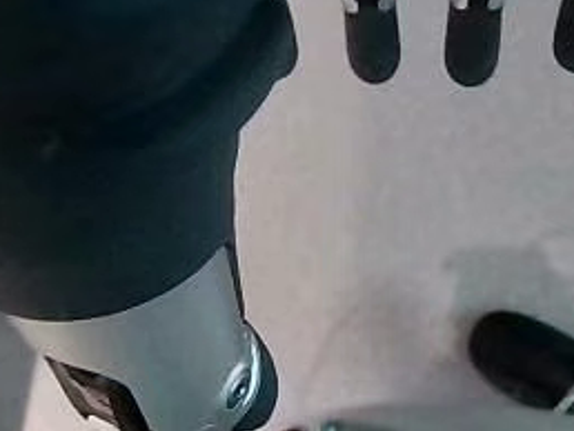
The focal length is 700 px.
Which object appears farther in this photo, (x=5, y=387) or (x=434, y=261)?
(x=5, y=387)

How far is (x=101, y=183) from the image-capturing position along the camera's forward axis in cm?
9.3

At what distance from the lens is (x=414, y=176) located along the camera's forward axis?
2.123ft

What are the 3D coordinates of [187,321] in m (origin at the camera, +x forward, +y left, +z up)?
(0.129, 0.017, -0.019)

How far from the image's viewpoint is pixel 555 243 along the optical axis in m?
0.602

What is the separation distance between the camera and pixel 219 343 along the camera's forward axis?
14.4cm

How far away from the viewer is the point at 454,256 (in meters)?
0.624

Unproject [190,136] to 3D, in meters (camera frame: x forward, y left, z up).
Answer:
(0.091, 0.012, 0.010)

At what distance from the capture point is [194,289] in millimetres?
123

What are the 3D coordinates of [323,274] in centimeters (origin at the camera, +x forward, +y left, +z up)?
(65.6, -3.5, -5.5)

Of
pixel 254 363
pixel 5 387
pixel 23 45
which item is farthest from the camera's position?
pixel 5 387

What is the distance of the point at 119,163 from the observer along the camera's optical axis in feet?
0.297

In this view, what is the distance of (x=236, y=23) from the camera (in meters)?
0.085

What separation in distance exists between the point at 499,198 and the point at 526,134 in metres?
0.066

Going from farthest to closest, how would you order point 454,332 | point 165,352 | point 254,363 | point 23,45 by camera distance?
point 454,332 > point 254,363 > point 165,352 > point 23,45

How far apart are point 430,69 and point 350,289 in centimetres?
22.4

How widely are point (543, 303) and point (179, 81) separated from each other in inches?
22.55

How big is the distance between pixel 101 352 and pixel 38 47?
0.223 ft

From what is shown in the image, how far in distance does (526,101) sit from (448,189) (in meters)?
0.111

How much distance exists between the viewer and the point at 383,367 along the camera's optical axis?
62.6cm

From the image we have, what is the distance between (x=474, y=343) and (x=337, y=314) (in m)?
0.130

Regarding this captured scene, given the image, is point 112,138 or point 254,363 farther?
point 254,363

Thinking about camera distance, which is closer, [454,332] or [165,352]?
[165,352]
